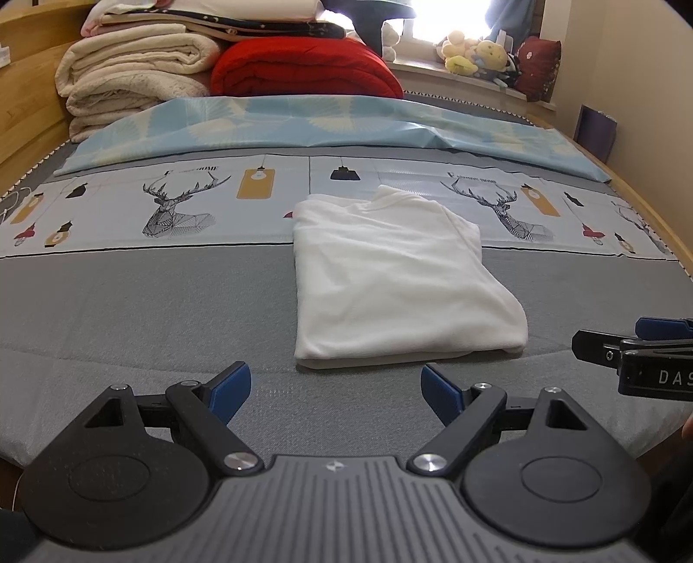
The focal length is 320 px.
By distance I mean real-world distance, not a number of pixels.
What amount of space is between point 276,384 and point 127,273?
0.273m

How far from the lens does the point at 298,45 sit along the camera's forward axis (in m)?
0.719

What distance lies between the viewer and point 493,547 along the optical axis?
36 millimetres

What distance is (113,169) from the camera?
2.009 feet

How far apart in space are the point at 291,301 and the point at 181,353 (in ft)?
0.450

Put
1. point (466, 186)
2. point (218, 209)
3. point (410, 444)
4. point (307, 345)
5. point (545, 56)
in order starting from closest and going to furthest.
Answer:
point (410, 444)
point (307, 345)
point (218, 209)
point (466, 186)
point (545, 56)

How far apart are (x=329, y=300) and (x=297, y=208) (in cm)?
19.8

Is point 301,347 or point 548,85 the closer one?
point 301,347

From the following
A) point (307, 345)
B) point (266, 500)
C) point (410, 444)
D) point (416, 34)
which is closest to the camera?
point (266, 500)

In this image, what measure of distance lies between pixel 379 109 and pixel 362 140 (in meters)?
0.187

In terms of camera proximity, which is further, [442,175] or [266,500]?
[442,175]

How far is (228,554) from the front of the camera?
1.41 inches

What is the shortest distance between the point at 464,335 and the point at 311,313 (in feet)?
0.511

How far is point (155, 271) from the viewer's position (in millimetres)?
388

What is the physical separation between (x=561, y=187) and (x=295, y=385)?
868mm

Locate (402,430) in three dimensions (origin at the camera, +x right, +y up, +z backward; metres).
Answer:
(0.057, -0.125, -0.267)

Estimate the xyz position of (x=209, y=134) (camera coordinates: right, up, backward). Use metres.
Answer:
(-0.318, 0.383, -0.689)

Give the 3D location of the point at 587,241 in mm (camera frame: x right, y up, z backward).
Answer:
(524, 103, -534)

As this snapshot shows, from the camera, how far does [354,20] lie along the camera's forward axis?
31.92 inches

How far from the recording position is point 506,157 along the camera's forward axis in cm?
78.9

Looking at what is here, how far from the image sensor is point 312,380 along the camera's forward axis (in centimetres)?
30.0

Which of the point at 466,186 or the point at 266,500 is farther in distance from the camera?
the point at 466,186

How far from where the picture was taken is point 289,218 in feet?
1.600
